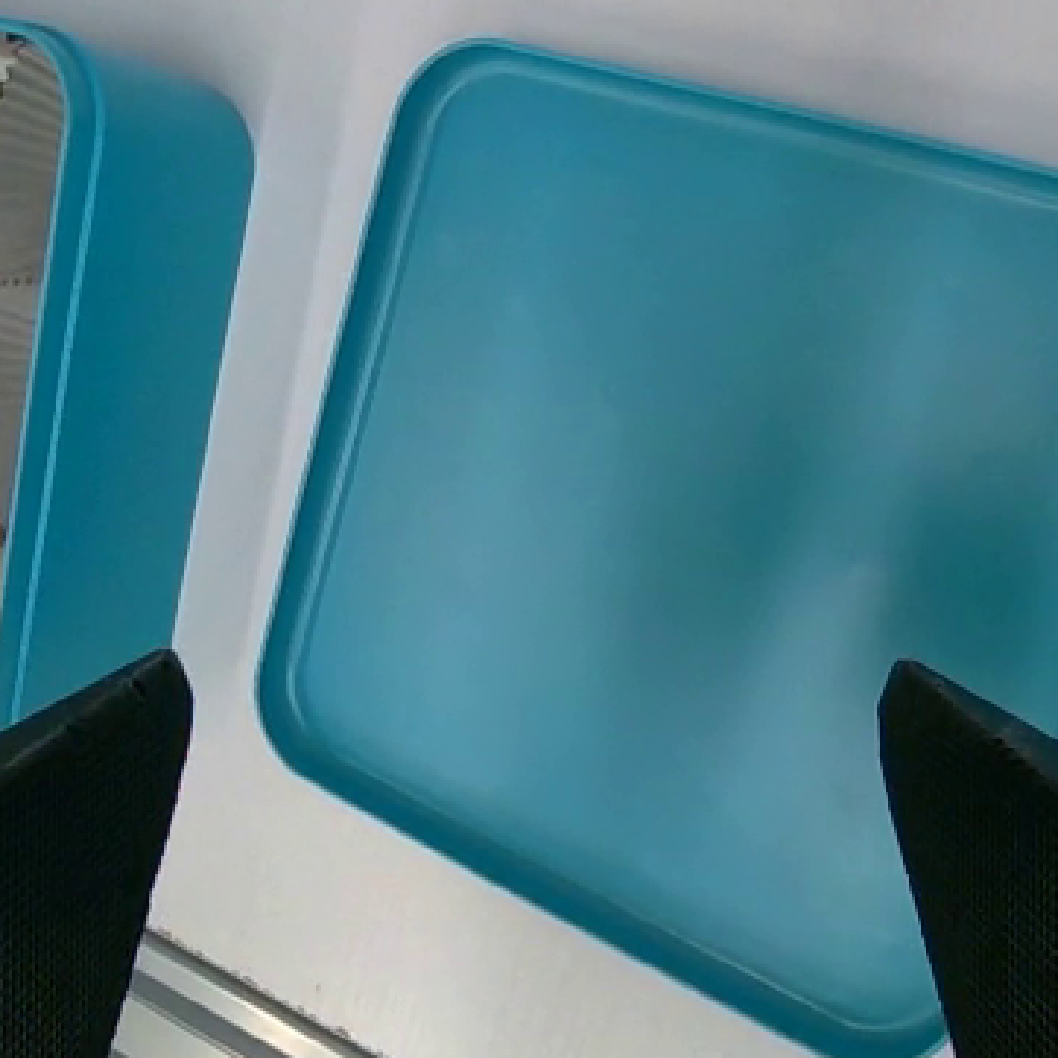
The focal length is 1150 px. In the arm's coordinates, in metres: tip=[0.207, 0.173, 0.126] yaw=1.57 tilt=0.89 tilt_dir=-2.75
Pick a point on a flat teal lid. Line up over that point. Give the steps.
Flat teal lid: pixel (752, 521)
Going straight down, the gripper lands at: (756, 595)
Error right in the picture ≈ -0.001 m
Error up in the picture ≈ 0.016 m
Picture right, in the arm's axes = (cos(yaw), sin(yaw)) = (cos(1.57), sin(1.57)) = (0.001, 1.000)
Picture up, in the arm's axes = (-sin(yaw), cos(yaw)) = (-1.000, 0.001)
Move = error right × picture right + error up × picture up = -0.001 × (0.001, 1.000) + 0.016 × (-1.000, 0.001) = (-0.016, -0.001) m
Goal = tip + move = (0.207, 0.173) + (-0.016, -0.001) = (0.191, 0.172) m
Length of the move = √((-0.016)² + (-0.001)²) = 0.016 m
Lined up before the move (within 0.02 m)? 0.016 < 0.02, so yes
